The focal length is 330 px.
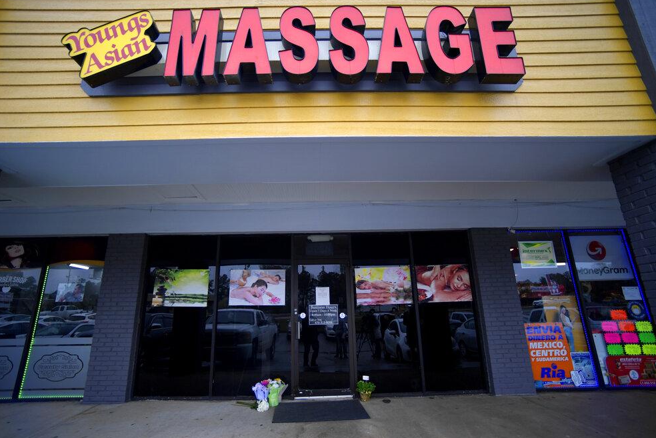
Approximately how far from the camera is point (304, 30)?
3244 millimetres

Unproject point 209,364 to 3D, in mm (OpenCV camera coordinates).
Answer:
(-2021, 2467, 5553)

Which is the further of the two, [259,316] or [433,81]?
[259,316]

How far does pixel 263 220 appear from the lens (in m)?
5.72

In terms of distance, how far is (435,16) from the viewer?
3.31m

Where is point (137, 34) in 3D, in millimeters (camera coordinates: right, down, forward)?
(-1846, -1784, 3169)

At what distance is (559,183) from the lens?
4917 millimetres

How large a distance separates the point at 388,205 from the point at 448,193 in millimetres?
1012

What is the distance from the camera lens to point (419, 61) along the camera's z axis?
3144mm

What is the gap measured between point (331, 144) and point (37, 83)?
309cm

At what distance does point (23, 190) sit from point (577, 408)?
28.6 feet

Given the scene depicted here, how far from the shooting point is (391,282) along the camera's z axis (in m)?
5.92

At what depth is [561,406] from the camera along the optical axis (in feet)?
16.0

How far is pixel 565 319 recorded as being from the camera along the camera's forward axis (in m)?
5.89

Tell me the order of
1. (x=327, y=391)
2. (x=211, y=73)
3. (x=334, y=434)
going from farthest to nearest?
(x=327, y=391) > (x=334, y=434) > (x=211, y=73)

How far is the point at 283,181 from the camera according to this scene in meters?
4.19

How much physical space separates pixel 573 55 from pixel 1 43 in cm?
609

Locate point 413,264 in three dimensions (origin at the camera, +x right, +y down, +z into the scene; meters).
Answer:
(1.57, 0.83, 6.00)

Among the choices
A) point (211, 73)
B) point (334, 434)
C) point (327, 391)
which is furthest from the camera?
point (327, 391)

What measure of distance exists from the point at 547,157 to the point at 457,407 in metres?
3.74

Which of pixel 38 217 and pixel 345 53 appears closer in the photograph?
pixel 345 53

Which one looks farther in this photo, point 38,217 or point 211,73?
point 38,217

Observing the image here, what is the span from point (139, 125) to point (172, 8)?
1.45m
